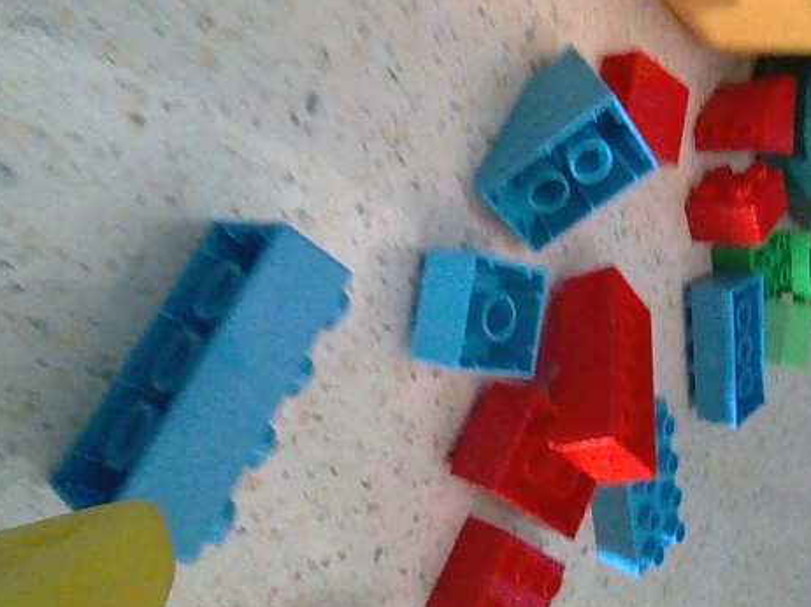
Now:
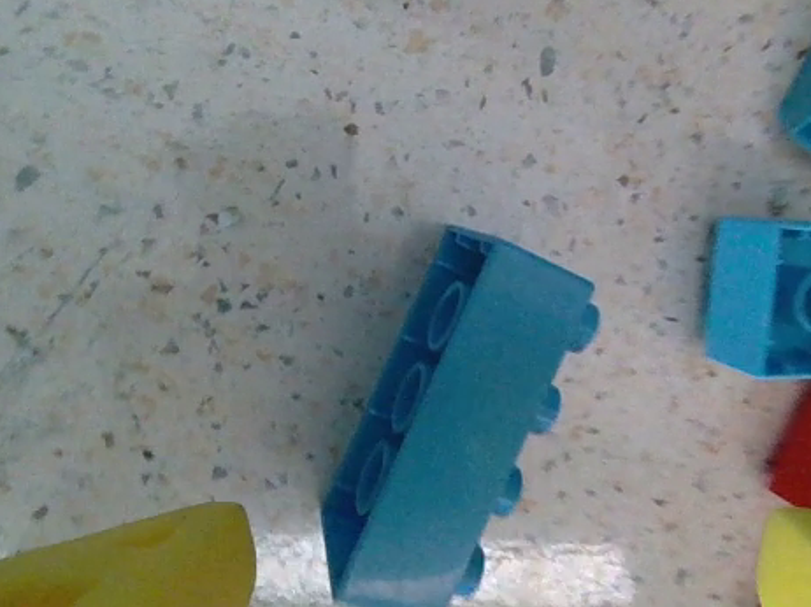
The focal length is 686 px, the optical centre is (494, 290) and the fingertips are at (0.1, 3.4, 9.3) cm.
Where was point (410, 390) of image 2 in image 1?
[176, 356]
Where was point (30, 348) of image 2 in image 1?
out of view
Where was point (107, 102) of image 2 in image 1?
out of view
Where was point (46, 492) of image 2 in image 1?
out of view
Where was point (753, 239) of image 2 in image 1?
[457, 262]
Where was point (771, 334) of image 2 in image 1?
[466, 335]
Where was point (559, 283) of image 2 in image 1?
[323, 266]
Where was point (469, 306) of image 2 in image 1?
[253, 274]
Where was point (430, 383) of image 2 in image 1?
[213, 337]
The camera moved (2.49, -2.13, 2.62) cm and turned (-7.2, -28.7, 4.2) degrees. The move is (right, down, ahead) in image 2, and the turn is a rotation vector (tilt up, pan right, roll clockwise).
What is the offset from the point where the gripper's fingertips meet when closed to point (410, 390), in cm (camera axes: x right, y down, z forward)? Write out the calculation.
In image 1: (176, 356)
Lens distortion: small
Without the rotation = (176, 356) rotated by (7.2, 28.7, -4.2) degrees = (543, 275)
Parallax in x = 543 - 410 = 133 px
Pixels from centre = 543 - 494 = 49 px
Depth = (focal length × move right - pixels from centre × move ahead) / parallax = (686 × 2.49 - 49 × 2.62) / 133 = (1708.14 - 128.38) / 133 = 1579.76 / 133 = 11.9 cm
Right of the camera = (x - centre x) × depth / focal length = (410 - 494) × 11.9 / 686 = -1.5 cm
Down from the camera = (y - centre y) × depth / focal length = (390 - 290) × 11.9 / 686 = 1.7 cm
From the fingertips = (right, down, depth) - fingertips = (-1.5, 1.7, 11.9) - (0.1, 3.4, 9.3) = (-1.6, -1.7, 2.6) cm
Between the fingers? no
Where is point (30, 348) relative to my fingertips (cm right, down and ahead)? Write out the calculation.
In image 1: out of view, so can't triangulate
Estimated depth ≈ 11.6 cm
Right of the camera ≈ -8.0 cm
Down from the camera ≈ 1.0 cm
From the fingertips = (right, down, depth) - fingertips = (-8.0, 1.0, 11.6) - (0.1, 3.4, 9.3) = (-8.1, -2.4, 2.3) cm
Between the fingers? no
